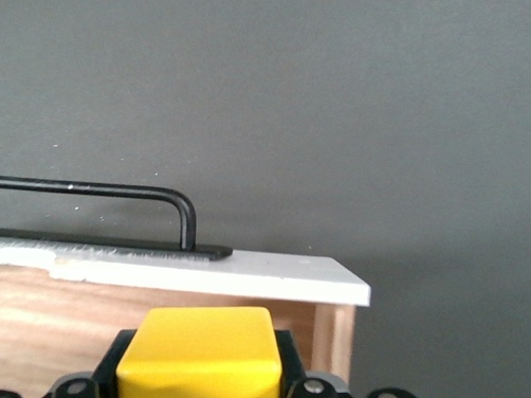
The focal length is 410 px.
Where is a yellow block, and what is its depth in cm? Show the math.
Position in the image: (201, 368)
Edges: (118, 385), (278, 385)
Span in the image = 278 - 118 = 160 px
Actual span ≈ 4.7 cm
Distance from the camera = focal length · actual span / span in the image = 410 · 4.7 / 160 = 12.0 cm
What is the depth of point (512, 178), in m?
0.353
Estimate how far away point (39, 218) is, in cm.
36.3
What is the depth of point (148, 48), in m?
0.351
